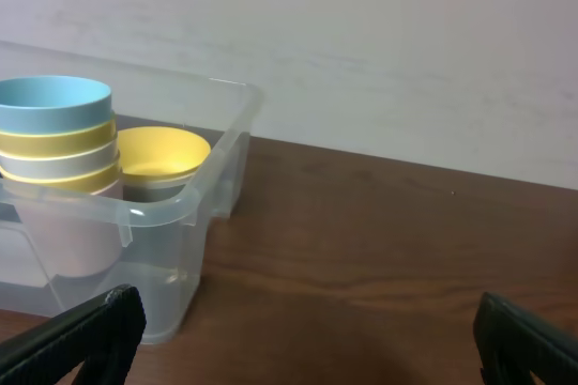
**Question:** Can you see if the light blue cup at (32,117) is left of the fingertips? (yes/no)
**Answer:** yes

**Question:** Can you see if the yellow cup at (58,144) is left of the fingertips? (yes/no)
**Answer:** yes

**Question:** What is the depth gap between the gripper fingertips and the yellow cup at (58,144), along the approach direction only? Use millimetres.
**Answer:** 135 mm more.

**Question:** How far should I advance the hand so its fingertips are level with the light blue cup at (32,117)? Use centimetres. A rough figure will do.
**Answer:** Approx. 13 cm.

